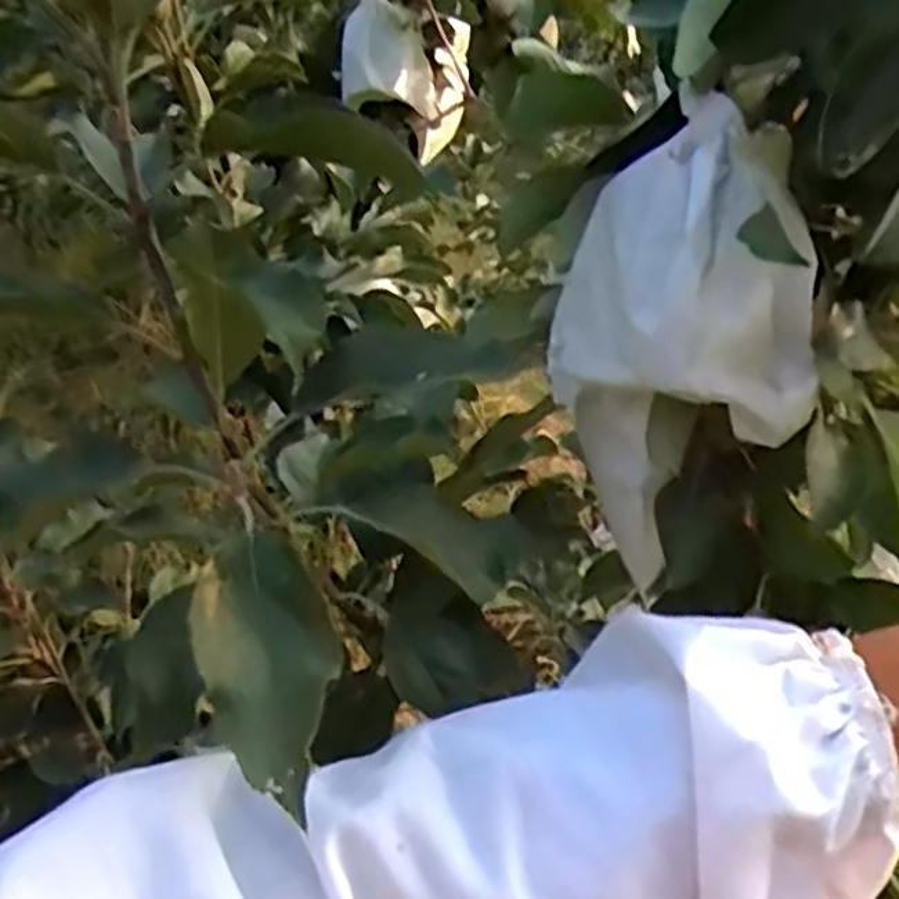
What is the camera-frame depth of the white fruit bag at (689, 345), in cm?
35.9
